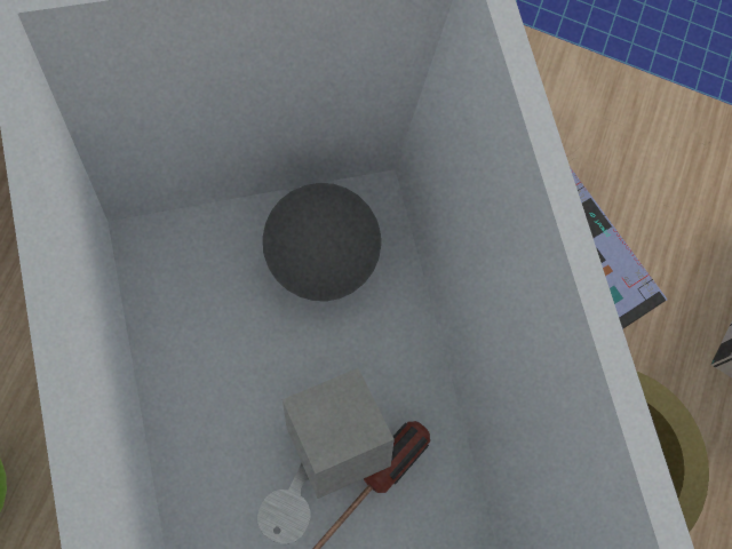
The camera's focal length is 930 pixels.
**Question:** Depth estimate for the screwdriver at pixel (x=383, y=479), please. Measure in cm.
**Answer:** 50.4 centimeters

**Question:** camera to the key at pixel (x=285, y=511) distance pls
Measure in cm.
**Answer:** 50.7 centimeters

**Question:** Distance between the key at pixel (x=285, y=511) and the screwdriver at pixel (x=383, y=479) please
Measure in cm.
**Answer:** 5.7 centimeters

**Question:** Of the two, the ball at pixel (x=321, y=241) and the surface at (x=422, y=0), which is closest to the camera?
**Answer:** the surface at (x=422, y=0)

